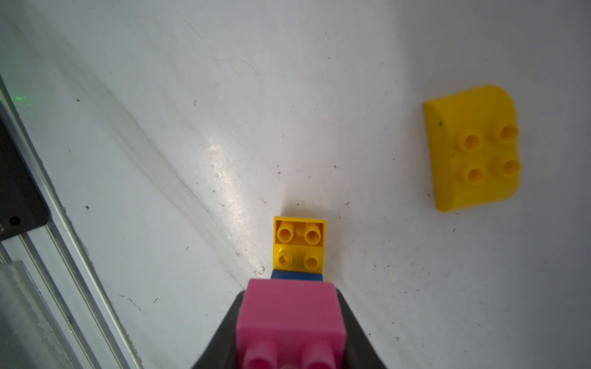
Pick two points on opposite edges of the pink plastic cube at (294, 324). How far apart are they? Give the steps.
Actual size ≈ 3.3 cm
Edge pixels: (236, 324), (344, 324)
Size in pixels = 344 − 236 = 108 px
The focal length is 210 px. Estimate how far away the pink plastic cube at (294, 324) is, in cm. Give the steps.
Depth = focal length × actual size / size in pixels = 210 × 3.3 / 108 = 6.4 cm
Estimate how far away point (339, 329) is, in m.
0.06
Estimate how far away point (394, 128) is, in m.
0.12
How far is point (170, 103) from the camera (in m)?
0.14
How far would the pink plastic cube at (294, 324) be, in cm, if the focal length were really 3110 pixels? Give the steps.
Depth = focal length × actual size / size in pixels = 3110 × 3.3 / 108 = 95.0 cm
